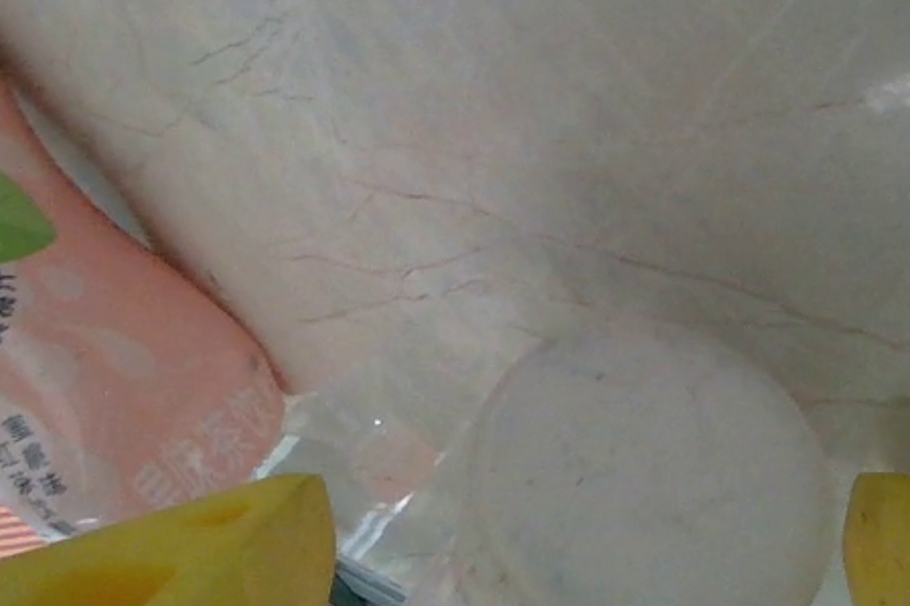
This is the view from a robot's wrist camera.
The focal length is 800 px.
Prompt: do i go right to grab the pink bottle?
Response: nope

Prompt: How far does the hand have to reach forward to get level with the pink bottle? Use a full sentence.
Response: In the pointing direction, the distance still to close between the jaws and the pink bottle is 3 in.

